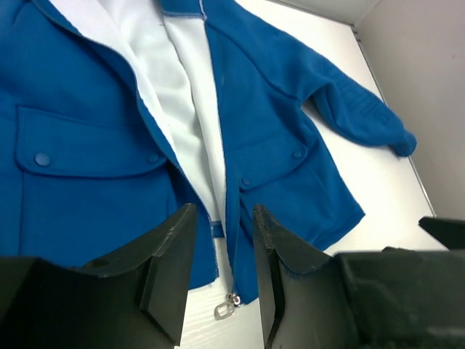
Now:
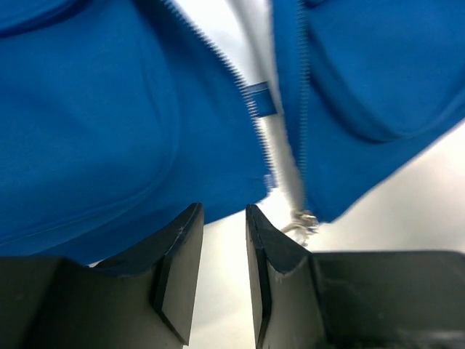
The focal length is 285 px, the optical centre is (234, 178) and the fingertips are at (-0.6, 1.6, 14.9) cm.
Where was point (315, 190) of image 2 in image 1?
[239, 281]
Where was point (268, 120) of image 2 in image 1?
[218, 240]
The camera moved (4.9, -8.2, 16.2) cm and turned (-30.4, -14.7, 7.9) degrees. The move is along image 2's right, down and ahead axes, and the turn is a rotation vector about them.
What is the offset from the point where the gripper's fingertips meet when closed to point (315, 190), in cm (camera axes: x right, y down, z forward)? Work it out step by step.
In image 1: (239, 281)
Lens distortion: small
Corrected for the turn = (239, 281) rotated by (30.4, 14.7, -7.9) degrees = (318, 119)
Parallax in y = 119 - 190 = -71 px
Pixels from centre = 119 - 178 = -59 px
Depth = (focal length * move down - pixels from centre * move ahead) / parallax = (285 * (-8.2) - (-59) * 16.2) / (-71) = (-2337 - (-955.8)) / (-71) = -1381.2 / (-71) = 19.5 cm
Right of the camera = (x - centre x) * depth / focal length = (315 - 234) * 19.5 / 285 = 5.5 cm
Down from the camera = (y - centre y) * depth / focal length = (190 - 178) * 19.5 / 285 = 0.8 cm
Offset = (right, down, depth) - fingertips = (5.5, 0.8, 19.5) - (-0.6, 1.6, 14.9) = (6.1, -0.8, 4.6) cm
Between the fingers? no
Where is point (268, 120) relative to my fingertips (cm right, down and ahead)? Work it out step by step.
In image 1: (218, 240)
Lens distortion: small
Corrected for the turn = (218, 240) rotated by (30.4, 14.7, -7.9) degrees = (292, 80)
Parallax in y = 80 - 120 = -40 px
Pixels from centre = 80 - 178 = -98 px
Depth = (focal length * move down - pixels from centre * move ahead) / parallax = (285 * (-8.2) - (-98) * 16.2) / (-40) = (-2337 - (-1587.6)) / (-40) = -749.4 / (-40) = 18.7 cm
Right of the camera = (x - centre x) * depth / focal length = (268 - 234) * 18.7 / 285 = 2.2 cm
Down from the camera = (y - centre y) * depth / focal length = (120 - 178) * 18.7 / 285 = -3.8 cm
Offset = (right, down, depth) - fingertips = (2.2, -3.8, 18.7) - (-0.6, 1.6, 14.9) = (2.8, -5.4, 3.8) cm
Between the fingers? no
